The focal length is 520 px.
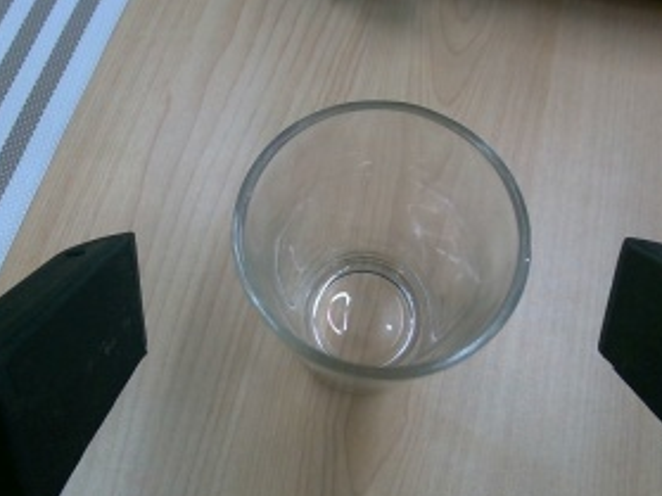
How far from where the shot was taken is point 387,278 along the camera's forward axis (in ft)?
0.711

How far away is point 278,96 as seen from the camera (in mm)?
247

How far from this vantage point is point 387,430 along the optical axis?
7.92 inches

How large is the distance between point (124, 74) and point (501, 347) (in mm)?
217

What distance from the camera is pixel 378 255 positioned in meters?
0.214

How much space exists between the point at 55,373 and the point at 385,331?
0.513 ft

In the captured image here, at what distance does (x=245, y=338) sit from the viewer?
212 millimetres

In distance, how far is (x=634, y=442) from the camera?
199mm

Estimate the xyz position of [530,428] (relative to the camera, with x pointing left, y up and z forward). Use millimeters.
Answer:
(-77, -70, 201)

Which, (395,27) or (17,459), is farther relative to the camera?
(395,27)

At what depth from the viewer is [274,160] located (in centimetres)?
12.2

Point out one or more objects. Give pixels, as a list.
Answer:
- empty clear glass (380, 243)

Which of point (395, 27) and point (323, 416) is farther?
point (395, 27)

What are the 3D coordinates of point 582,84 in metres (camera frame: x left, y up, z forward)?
(-0.121, 0.079, 0.247)

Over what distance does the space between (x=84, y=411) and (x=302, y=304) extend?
0.132m

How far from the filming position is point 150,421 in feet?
0.666

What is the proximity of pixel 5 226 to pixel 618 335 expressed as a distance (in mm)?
241
